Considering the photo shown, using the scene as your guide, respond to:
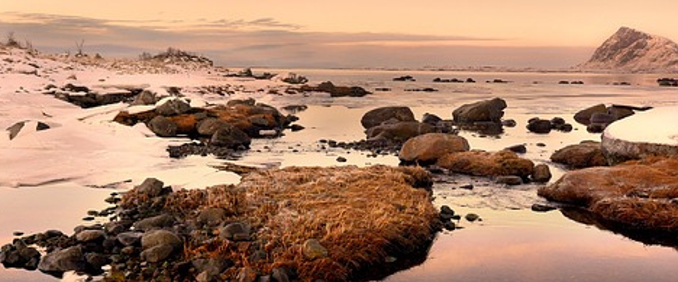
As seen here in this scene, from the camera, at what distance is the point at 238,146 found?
22.0 metres

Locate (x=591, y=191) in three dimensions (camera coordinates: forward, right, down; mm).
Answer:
(13685, 5591, 1127)

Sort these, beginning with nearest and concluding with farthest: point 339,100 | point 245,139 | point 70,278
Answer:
point 70,278
point 245,139
point 339,100

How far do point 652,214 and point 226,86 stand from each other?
46.5m

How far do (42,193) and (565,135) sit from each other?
919 inches

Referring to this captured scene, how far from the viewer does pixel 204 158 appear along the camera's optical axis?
18929mm

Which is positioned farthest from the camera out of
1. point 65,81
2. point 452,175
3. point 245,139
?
point 65,81

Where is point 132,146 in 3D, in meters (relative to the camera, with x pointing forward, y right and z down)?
(19.82, -6.92, 0.19)

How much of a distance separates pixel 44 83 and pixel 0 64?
558 cm

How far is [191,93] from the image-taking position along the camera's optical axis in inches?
1780

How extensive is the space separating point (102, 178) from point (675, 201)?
42.2ft

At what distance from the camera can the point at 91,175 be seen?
1510 centimetres

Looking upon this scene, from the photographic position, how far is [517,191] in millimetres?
15048

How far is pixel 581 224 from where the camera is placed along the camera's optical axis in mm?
12141

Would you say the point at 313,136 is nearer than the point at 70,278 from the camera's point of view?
No

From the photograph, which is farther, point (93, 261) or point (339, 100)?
point (339, 100)

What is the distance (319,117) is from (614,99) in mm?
37705

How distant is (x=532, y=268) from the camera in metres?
9.50

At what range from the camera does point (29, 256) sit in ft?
28.9

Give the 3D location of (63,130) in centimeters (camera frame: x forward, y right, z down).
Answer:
(1954, -917, -34)

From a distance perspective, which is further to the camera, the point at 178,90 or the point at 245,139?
the point at 178,90

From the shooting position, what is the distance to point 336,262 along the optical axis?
876 cm

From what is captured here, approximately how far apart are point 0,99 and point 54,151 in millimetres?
14300
